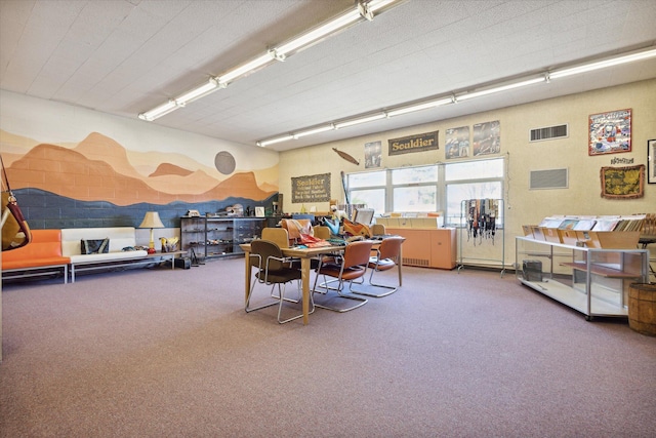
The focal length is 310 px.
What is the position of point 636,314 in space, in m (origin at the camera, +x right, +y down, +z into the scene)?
(3.00, 0.93, 3.01)

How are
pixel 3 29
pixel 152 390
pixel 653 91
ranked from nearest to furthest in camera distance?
1. pixel 152 390
2. pixel 3 29
3. pixel 653 91

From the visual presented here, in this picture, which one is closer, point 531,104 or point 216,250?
point 531,104

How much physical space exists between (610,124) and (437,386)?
18.8 feet

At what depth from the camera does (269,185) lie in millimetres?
9992

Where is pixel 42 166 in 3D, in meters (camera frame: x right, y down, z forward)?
(-5.40, -0.99, 5.85)

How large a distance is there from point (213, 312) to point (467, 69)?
4903mm

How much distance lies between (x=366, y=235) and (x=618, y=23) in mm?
3832

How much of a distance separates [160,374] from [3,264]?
4.76m

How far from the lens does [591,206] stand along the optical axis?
534cm

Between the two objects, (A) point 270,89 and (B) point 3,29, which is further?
(A) point 270,89

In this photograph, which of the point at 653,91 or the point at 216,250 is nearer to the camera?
the point at 653,91

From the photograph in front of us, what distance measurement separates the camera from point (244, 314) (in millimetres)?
3625

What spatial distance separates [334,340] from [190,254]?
606 centimetres

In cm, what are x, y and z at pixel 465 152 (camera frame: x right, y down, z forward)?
(298, -144, 668)

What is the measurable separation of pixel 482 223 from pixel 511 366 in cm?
442

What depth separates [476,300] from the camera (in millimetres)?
4195

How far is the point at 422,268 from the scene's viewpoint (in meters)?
6.70

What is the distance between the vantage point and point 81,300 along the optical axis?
4293 mm

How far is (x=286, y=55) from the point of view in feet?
13.0

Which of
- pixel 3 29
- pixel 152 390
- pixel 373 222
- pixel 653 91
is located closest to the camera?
pixel 152 390

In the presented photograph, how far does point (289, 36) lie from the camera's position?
3.77 m

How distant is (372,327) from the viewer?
3186mm
